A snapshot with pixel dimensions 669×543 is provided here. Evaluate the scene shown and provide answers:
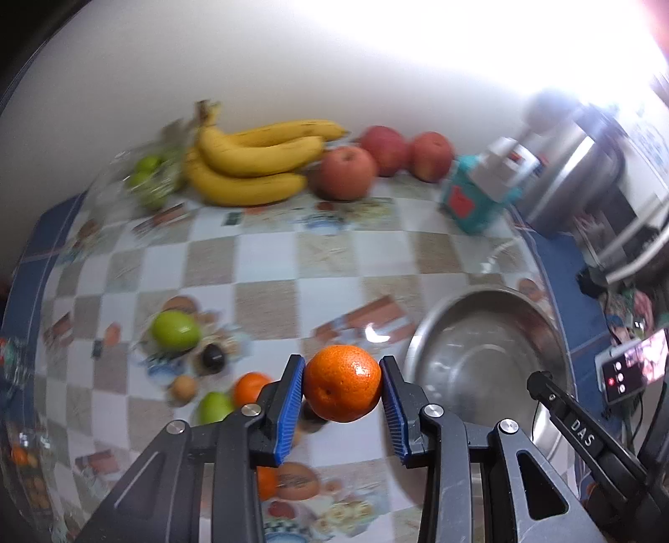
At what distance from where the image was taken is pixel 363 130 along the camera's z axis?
350mm

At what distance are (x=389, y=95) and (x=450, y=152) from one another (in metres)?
0.130

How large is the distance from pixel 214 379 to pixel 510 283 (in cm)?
37.2

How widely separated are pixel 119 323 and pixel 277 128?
312 mm

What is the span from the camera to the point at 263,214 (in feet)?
0.971

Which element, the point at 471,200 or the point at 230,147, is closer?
the point at 230,147

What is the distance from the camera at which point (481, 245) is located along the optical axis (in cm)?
31.3

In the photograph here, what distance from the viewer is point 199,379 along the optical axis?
212mm

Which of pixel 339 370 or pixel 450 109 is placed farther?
pixel 450 109

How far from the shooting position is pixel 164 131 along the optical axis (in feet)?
0.943

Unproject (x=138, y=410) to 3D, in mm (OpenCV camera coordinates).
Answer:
(-208, 121, 185)

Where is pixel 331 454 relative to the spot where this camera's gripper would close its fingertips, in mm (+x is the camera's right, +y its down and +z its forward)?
(-7, 108, 66)

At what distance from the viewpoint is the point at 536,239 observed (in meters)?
0.341

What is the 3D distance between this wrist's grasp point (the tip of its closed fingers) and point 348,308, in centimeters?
12.7

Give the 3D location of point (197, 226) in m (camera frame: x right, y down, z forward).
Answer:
(-0.177, -0.086, 0.280)

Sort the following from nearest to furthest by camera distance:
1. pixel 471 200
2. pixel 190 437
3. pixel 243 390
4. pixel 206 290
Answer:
pixel 190 437, pixel 243 390, pixel 206 290, pixel 471 200

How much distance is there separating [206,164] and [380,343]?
302 mm

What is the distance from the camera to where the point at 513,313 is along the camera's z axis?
10.10 inches

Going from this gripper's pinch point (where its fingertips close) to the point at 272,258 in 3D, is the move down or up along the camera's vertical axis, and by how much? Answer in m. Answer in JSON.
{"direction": "up", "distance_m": 0.073}

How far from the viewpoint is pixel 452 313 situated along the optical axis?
0.243 m

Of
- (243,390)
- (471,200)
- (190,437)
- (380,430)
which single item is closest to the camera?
(190,437)

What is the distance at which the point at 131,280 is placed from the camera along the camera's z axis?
0.241 meters

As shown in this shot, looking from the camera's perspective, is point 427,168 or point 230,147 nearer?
point 230,147

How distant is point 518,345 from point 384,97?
15.64 inches

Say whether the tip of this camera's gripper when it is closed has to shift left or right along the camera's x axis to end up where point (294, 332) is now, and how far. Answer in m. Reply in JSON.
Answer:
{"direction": "left", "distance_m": 0.042}

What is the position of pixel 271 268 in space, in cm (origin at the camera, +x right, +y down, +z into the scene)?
(-7.1, -2.7, 26.5)

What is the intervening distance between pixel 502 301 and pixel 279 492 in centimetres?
30.6
